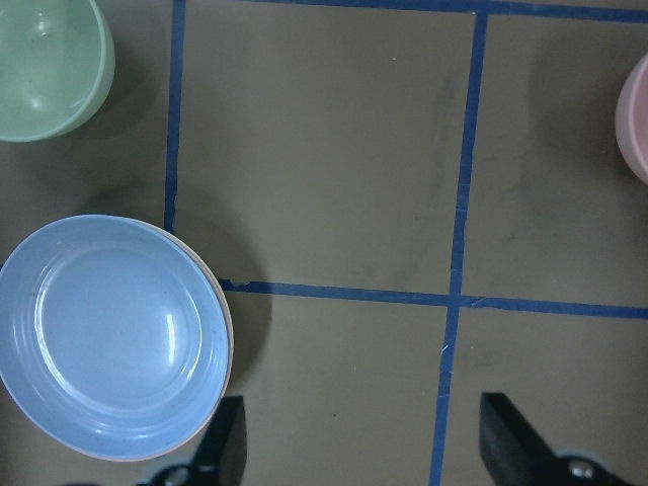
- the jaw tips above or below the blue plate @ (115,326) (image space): Below
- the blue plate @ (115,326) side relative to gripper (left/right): Left
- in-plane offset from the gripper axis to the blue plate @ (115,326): 19.2 centimeters left and 4.0 centimeters down
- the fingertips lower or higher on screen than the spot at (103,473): Higher
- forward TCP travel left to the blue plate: 23.8 centimeters
